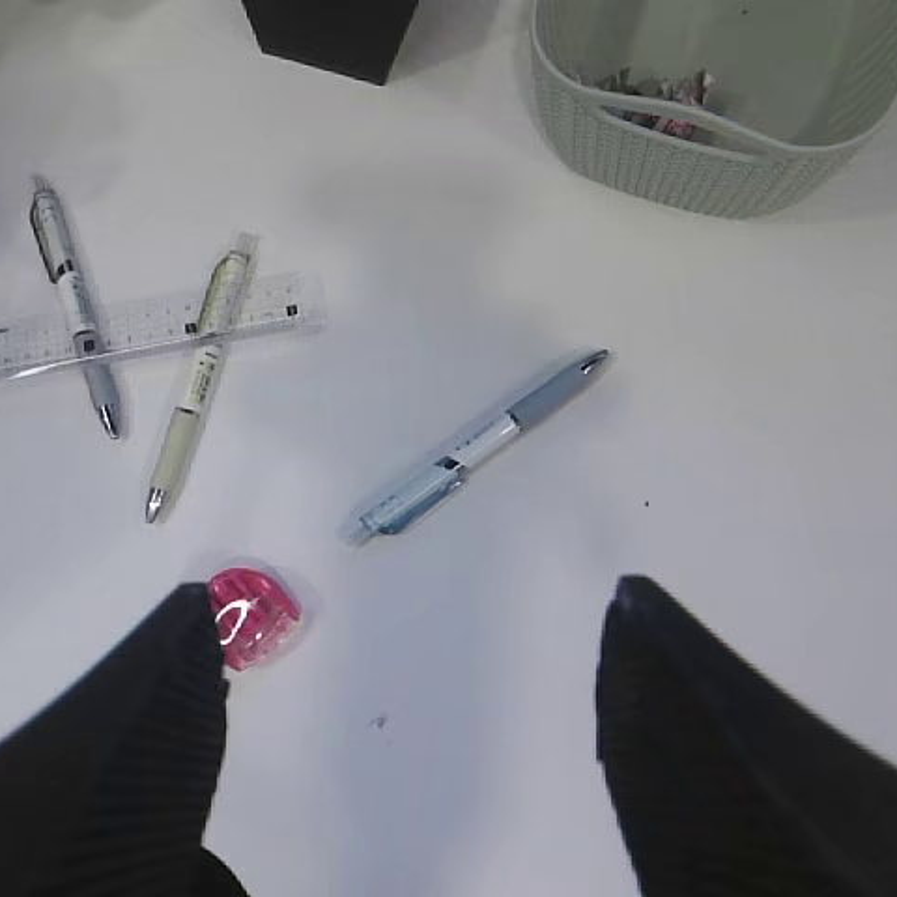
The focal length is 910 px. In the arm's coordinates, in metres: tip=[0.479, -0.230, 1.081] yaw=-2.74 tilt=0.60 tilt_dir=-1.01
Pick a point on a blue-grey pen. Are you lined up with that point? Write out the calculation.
Blue-grey pen: at (440, 481)
Spot straight below the gripper: (463, 575)
Gap right in the image ≈ -0.009 m
Gap up in the image ≈ 0.042 m
Image right, in the arm's axes = (cos(yaw), sin(yaw)) = (cos(-2.74), sin(-2.74)) = (-0.920, -0.391)
Image up, in the arm's axes = (-sin(yaw), cos(yaw)) = (0.391, -0.920)
Move = gap right · image right + gap up · image up = -0.009 · (-0.920, -0.391) + 0.042 · (0.391, -0.920) = (0.025, -0.035) m
Goal = tip + move = (0.479, -0.230) + (0.025, -0.035) = (0.504, -0.265) m
Length of the move = √(0.025² + (-0.035)²) = 0.043 m
Lined up (within 0.02 m)? 0.043 ≥ 0.02, so no
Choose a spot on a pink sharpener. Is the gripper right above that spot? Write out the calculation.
Pink sharpener: at (256, 615)
Spot straight below the gripper: (463, 575)
Gap right in the image ≈ -0.089 m
Gap up in the image ≈ -0.015 m
Image right, in the arm's axes = (cos(yaw), sin(yaw)) = (cos(-2.74), sin(-2.74)) = (-0.920, -0.391)
Image up, in the arm's axes = (-sin(yaw), cos(yaw)) = (0.391, -0.920)
Move = gap right · image right + gap up · image up = -0.089 · (-0.920, -0.391) + (-0.015) · (0.391, -0.920) = (0.076, 0.049) m
Goal = tip + move = (0.479, -0.230) + (0.076, 0.049) = (0.555, -0.181) m
Length of the move = √(0.076² + 0.049²) = 0.090 m
Lined up (within 0.02 m)? 0.090 ≥ 0.02, so no
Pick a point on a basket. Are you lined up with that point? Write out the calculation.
Basket: at (810, 73)
Spot straight below the gripper: (463, 575)
Gap right in the image ≈ 0.176 m
Gap up in the image ≈ 0.243 m
Image right, in the arm's axes = (cos(yaw), sin(yaw)) = (cos(-2.74), sin(-2.74)) = (-0.920, -0.391)
Image up, in the arm's axes = (-sin(yaw), cos(yaw)) = (0.391, -0.920)
Move = gap right · image right + gap up · image up = 0.176 · (-0.920, -0.391) + 0.243 · (0.391, -0.920) = (-0.067, -0.292) m
Goal = tip + move = (0.479, -0.230) + (-0.067, -0.292) = (0.412, -0.522) m
Length of the move = √((-0.067)² + (-0.292)²) = 0.300 m
Lined up (within 0.02 m)? 0.300 ≥ 0.02, so no
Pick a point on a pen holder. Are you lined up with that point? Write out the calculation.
Pen holder: at (348, 38)
Spot straight below the gripper: (463, 575)
Gap right in the image ≈ -0.051 m
Gap up in the image ≈ 0.262 m
Image right, in the arm's axes = (cos(yaw), sin(yaw)) = (cos(-2.74), sin(-2.74)) = (-0.920, -0.391)
Image up, in the arm's axes = (-sin(yaw), cos(yaw)) = (0.391, -0.920)
Move = gap right · image right + gap up · image up = -0.051 · (-0.920, -0.391) + 0.262 · (0.391, -0.920) = (0.149, -0.221) m
Goal = tip + move = (0.479, -0.230) + (0.149, -0.221) = (0.628, -0.451) m
Length of the move = √(0.149² + (-0.221)²) = 0.267 m
Lined up (within 0.02 m)? 0.267 ≥ 0.02, so no
